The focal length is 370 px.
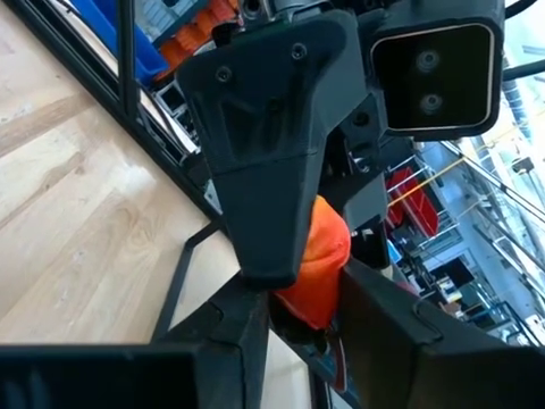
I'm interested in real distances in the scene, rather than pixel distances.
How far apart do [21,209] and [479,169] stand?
5.61 meters

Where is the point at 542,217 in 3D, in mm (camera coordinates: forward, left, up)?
(4767, -3458, -168)

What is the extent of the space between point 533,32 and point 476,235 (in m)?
2.58

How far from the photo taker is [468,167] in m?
5.23

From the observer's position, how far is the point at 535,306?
4.77 m

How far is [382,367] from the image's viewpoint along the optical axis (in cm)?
7.0

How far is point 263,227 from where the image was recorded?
0.09 metres

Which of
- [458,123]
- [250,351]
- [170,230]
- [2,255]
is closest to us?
[250,351]

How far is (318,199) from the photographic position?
101 millimetres

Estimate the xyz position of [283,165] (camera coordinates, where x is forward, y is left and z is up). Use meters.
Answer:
(0.101, -0.003, 0.011)

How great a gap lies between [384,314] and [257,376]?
2.9 cm

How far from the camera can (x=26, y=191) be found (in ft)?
1.10

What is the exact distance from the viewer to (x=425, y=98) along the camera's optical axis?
0.520 feet

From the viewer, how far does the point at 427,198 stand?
5.23 meters

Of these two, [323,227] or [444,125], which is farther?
[444,125]

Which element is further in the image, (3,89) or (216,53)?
(3,89)

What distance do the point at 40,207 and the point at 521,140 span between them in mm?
5546

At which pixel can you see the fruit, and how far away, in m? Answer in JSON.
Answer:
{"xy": [320, 256], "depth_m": 0.094}
